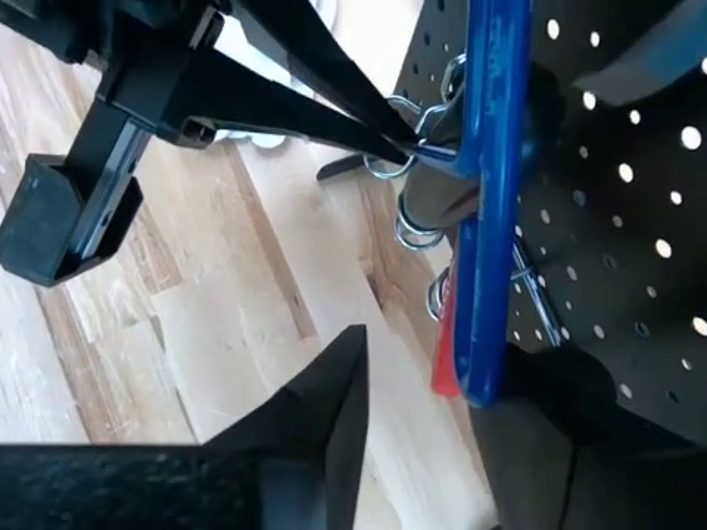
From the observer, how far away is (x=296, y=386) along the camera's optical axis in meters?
0.07

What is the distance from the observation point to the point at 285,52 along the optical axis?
5.88 inches

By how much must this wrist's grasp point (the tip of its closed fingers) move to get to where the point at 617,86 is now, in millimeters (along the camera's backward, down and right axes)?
(-27, -72, 62)

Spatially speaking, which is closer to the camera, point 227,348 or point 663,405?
point 663,405

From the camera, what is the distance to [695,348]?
0.471 feet

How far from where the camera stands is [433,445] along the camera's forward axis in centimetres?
30.8

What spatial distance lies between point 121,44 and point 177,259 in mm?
190

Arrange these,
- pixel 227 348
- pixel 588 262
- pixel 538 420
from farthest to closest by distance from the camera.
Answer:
pixel 227 348 > pixel 588 262 > pixel 538 420

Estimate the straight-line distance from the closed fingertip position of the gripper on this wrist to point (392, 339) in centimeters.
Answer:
21.1

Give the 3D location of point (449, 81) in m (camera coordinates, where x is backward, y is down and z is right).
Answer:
(-0.224, -0.087, 0.046)

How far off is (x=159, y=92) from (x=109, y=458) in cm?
12.7

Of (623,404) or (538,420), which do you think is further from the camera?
(623,404)

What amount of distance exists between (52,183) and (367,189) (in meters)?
0.22

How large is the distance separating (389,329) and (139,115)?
215 millimetres

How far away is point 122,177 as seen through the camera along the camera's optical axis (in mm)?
160

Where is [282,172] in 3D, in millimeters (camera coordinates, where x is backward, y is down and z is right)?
(-327, -62, -48)

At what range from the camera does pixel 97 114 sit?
14.7cm

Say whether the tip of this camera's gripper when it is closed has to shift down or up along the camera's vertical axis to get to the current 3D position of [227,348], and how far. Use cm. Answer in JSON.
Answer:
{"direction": "down", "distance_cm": 3.4}

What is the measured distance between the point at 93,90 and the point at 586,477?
1.200 feet

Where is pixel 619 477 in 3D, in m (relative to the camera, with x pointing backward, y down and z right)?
(-0.048, 0.022, 0.028)

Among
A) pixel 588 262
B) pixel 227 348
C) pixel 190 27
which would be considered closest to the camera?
pixel 190 27

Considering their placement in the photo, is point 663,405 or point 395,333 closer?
point 663,405

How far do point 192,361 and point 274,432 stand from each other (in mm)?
262

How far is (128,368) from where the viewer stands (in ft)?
0.98

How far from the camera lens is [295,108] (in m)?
0.15

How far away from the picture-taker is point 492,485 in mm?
85

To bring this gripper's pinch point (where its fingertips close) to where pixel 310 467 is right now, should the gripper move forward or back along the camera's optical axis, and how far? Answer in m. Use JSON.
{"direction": "back", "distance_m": 0.060}
